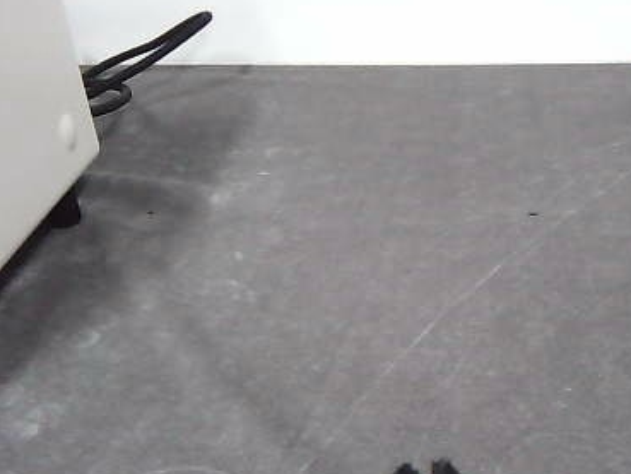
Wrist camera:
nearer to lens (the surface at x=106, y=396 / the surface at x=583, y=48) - The surface at x=106, y=396.
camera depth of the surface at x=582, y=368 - 316 mm.
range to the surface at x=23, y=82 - 393 mm.
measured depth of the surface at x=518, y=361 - 323 mm.
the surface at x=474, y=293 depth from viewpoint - 373 mm.
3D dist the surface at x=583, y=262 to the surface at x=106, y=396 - 239 mm.
